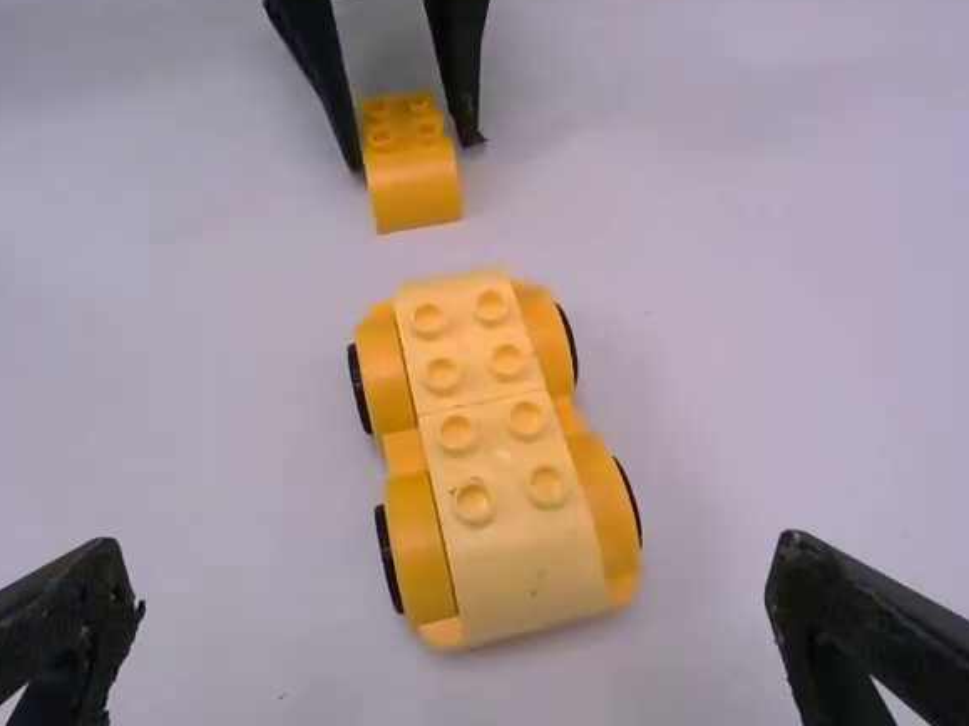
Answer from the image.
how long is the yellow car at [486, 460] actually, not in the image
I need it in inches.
It's about 3.5 in long.
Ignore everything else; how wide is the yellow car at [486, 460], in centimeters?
Maybe 5.2 cm.
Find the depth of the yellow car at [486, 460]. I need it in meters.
Depth: 0.145 m.
